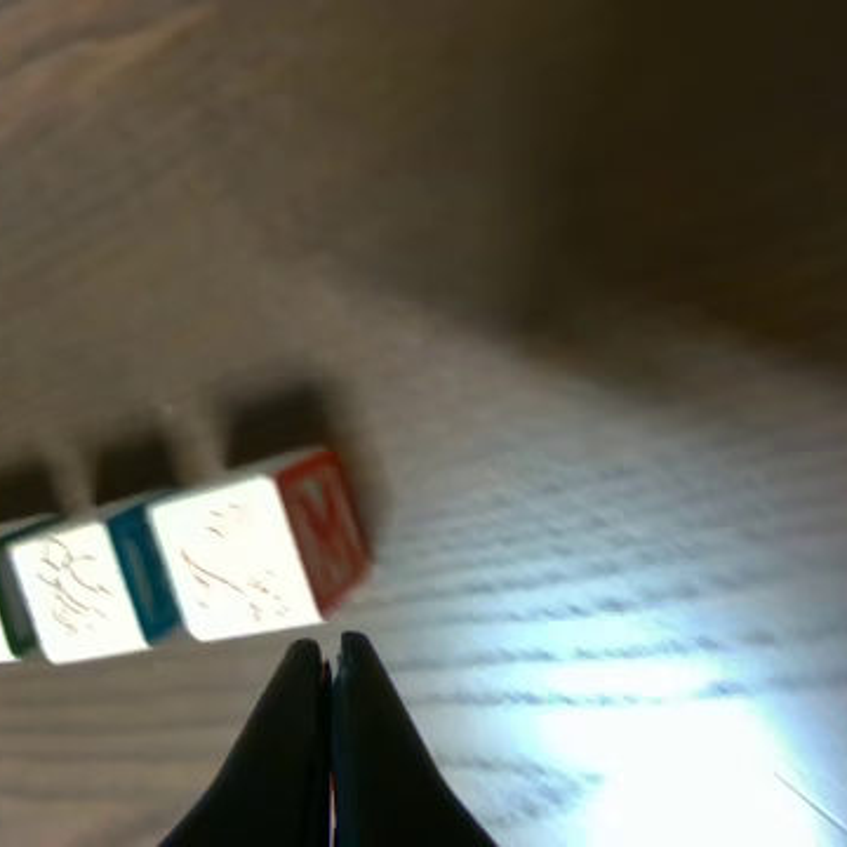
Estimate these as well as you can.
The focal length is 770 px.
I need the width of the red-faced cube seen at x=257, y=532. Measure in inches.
1.6 in
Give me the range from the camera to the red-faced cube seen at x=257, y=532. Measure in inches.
5.7 in
